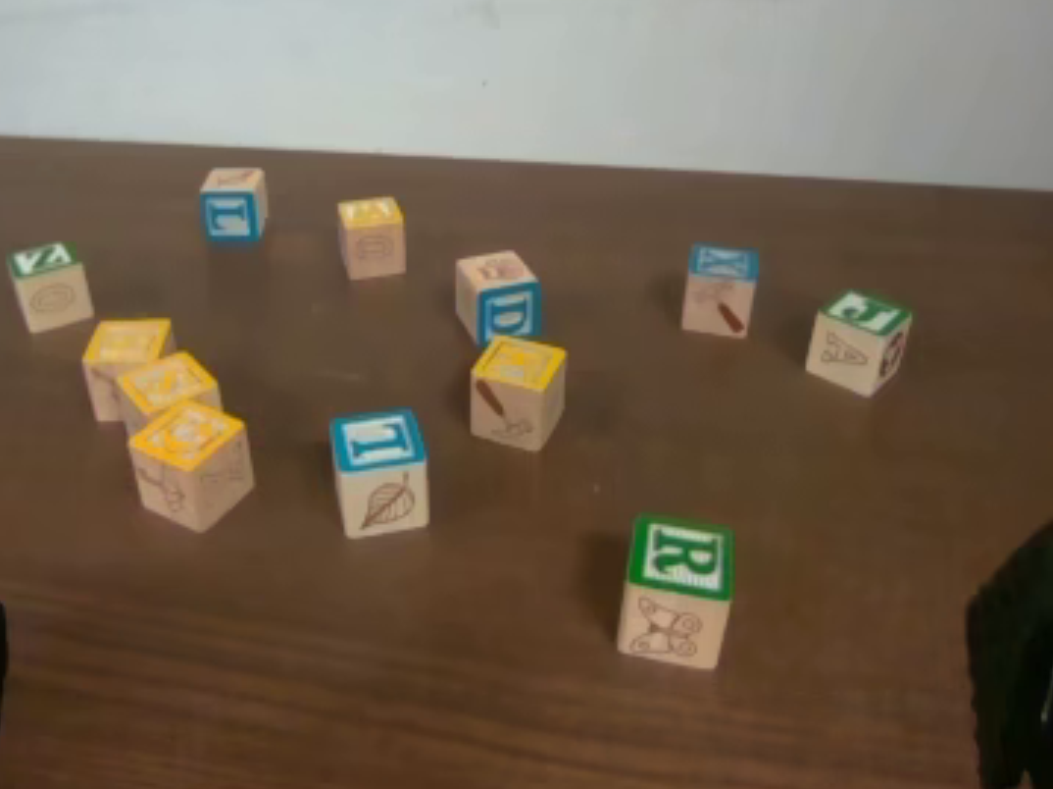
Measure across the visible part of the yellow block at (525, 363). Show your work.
Real span ≈ 3.0 cm
Opposite edges: (483, 355), (555, 370)
Apparent span = √((555 − 483)² + (370 − 355)²) = 74 px
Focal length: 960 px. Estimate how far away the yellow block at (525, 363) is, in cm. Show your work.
Depth = focal length × real span ÷ apparent span = 960 × 3.0 ÷ 74 = 38.9 cm
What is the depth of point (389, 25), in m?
0.61
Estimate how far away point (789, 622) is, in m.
0.31
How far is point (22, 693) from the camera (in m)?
0.29
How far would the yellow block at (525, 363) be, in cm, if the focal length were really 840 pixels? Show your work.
Depth = focal length × real span ÷ apparent span = 840 × 3.0 ÷ 74 = 34.1 cm
